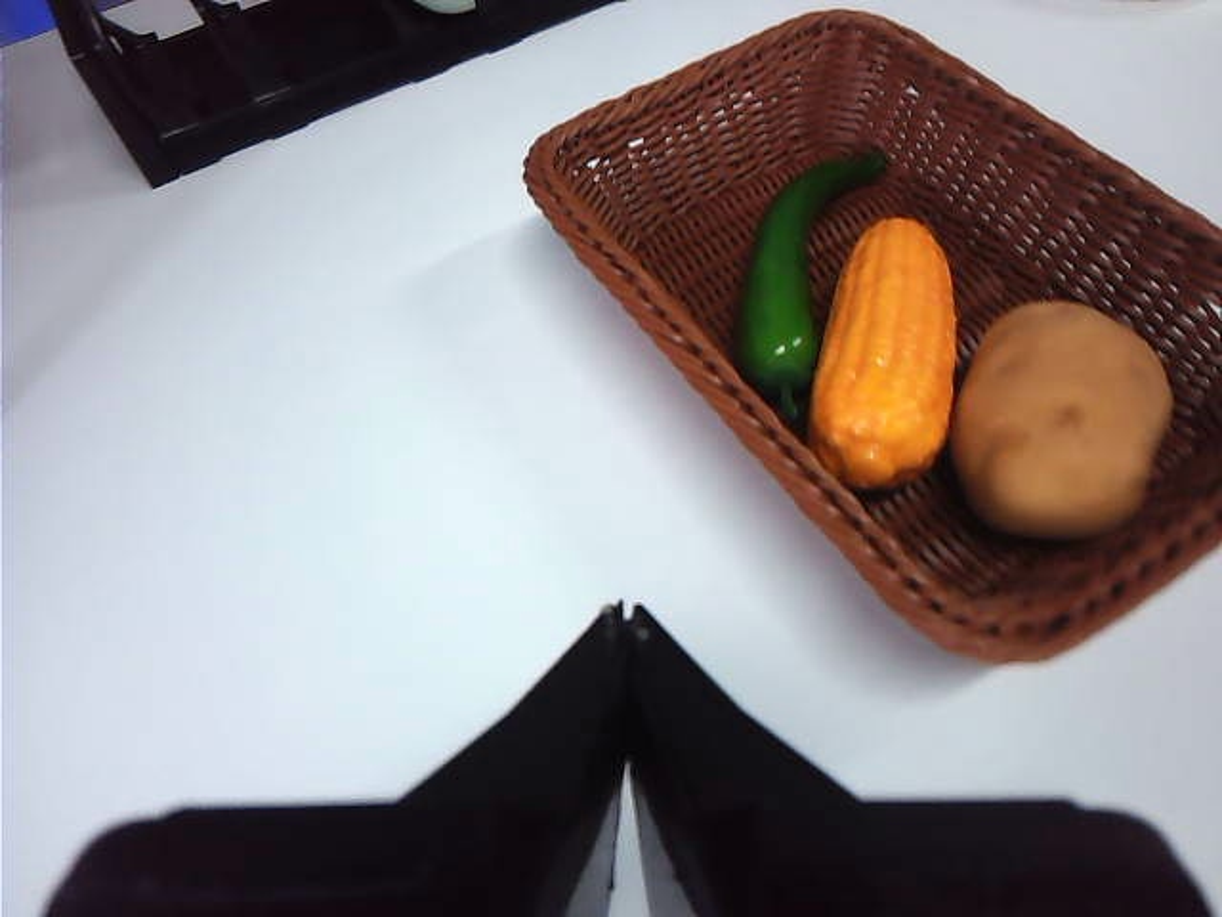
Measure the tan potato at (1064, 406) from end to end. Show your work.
True span: about 8.0 cm
Endpoints: (1021, 533), (1098, 311)
Span in pixels = sqrt((1098 - 1021)^2 + (533 - 311)^2) = 235 px
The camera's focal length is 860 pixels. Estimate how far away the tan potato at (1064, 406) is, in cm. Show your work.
Depth = focal length * true span / span in pixels = 860 * 8.0 / 235 = 29.3 cm
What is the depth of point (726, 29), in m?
0.539
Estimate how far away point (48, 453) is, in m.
0.395
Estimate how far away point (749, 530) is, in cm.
33.9
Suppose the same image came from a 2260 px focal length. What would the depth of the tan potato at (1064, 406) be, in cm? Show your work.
Depth = focal length * true span / span in pixels = 2260 * 8.0 / 235 = 76.9 cm
